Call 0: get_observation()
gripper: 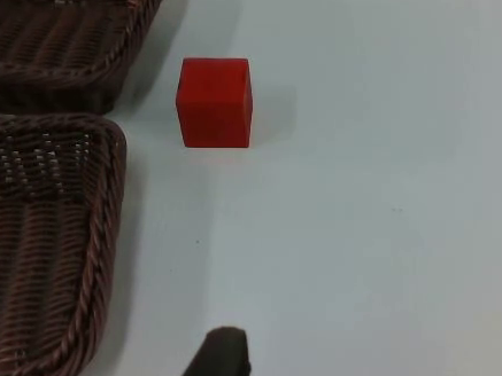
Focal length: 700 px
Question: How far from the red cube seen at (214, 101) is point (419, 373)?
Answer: approx 229 millimetres

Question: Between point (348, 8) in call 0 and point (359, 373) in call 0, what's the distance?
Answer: Roughly 353 millimetres.

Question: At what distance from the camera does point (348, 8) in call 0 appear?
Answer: Close to 632 millimetres.

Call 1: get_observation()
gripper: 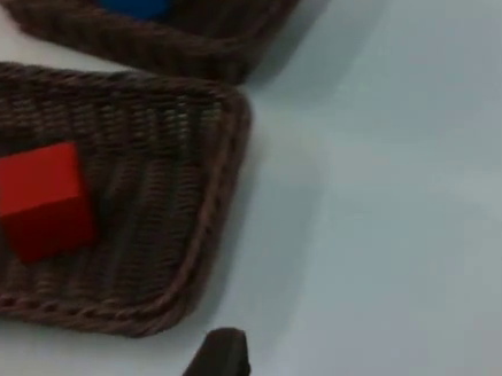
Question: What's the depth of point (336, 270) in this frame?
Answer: 456 millimetres, roughly.

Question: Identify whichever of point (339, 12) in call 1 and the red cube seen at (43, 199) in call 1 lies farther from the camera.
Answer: Point (339, 12) in call 1 lies farther out.

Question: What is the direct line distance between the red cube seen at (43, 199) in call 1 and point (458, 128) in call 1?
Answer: roughly 304 millimetres

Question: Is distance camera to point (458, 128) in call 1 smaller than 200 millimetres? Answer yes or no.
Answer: no

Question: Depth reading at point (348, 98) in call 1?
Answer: Estimated at 560 millimetres.

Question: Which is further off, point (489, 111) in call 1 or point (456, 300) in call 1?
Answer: Point (489, 111) in call 1 lies farther out.

